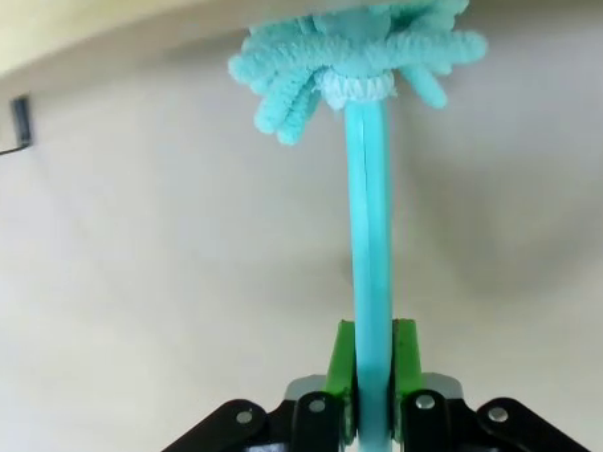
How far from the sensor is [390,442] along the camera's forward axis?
121 millimetres

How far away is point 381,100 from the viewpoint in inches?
4.61

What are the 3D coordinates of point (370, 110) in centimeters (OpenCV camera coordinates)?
(1.7, -2.9, 11.7)

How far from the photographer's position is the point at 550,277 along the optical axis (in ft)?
0.619

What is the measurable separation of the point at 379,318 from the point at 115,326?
0.209 metres

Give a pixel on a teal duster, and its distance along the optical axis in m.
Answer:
[369, 237], 0.119 m

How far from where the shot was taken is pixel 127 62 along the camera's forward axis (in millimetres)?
218

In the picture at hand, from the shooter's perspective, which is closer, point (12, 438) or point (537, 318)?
point (537, 318)

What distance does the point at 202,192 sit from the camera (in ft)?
0.743

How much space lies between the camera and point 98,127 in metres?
0.234

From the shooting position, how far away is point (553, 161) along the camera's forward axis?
17.4 centimetres

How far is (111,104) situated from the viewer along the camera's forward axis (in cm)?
22.7

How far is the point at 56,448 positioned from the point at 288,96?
0.398 metres

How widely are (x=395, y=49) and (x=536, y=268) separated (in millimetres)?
128

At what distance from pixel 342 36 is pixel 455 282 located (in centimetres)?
13.0

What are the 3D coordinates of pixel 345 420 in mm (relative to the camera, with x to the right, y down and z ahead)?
(10, 46, 105)

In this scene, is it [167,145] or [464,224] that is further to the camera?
[167,145]

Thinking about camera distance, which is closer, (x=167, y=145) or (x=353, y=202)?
(x=353, y=202)
